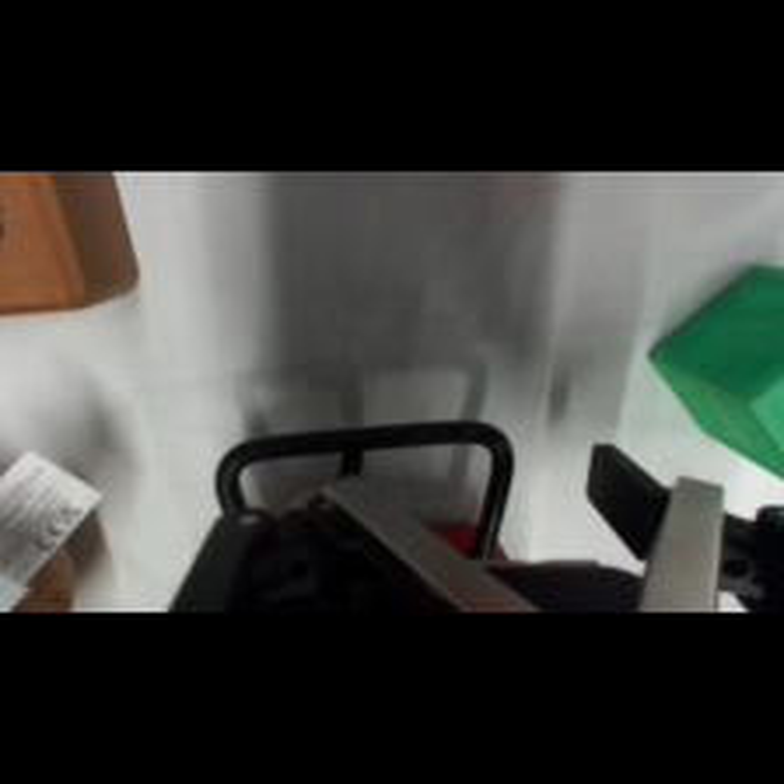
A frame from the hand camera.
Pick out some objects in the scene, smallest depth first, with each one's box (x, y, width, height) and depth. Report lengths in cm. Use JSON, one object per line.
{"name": "brown object with white tag", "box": [0, 172, 140, 143], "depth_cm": 11.9}
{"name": "green block", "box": [651, 266, 133, 210], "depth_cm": 15.6}

